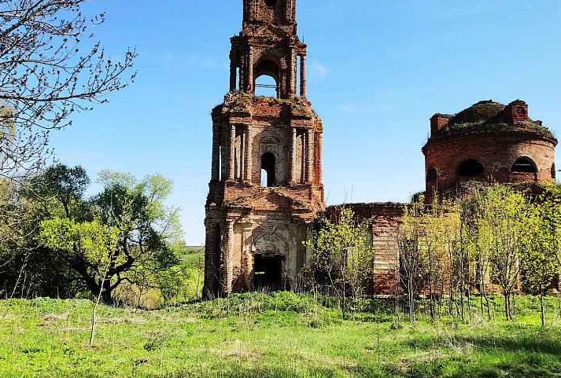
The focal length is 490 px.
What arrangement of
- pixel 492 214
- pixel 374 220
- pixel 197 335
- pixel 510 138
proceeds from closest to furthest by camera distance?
pixel 197 335 → pixel 492 214 → pixel 374 220 → pixel 510 138

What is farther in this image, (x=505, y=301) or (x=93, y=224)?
(x=93, y=224)

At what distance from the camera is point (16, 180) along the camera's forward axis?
5156 millimetres

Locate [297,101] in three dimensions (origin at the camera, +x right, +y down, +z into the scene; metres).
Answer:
(0.88, -4.21, 23.52)

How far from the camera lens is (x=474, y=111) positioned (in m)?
28.2

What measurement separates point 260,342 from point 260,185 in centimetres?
1074

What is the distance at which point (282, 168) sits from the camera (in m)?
23.1

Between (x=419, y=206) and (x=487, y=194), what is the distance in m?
2.74

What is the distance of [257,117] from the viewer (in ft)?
75.7

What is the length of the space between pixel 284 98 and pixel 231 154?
4145 millimetres

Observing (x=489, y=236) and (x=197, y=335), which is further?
(x=489, y=236)

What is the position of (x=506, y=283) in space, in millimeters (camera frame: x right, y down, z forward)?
(7155, 2986, 14954)

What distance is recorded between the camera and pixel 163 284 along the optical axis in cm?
2607

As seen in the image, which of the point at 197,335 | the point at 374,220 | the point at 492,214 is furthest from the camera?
the point at 374,220

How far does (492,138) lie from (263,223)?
13561mm

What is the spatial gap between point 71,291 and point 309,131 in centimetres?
1606

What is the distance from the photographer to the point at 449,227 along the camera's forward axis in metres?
18.6

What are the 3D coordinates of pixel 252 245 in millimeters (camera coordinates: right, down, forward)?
(-1220, 2523, 21632)

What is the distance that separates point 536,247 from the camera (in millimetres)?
15349

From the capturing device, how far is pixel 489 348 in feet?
33.9

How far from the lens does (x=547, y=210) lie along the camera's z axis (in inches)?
600

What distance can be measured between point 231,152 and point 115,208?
7914mm

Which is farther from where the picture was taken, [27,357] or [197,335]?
[197,335]
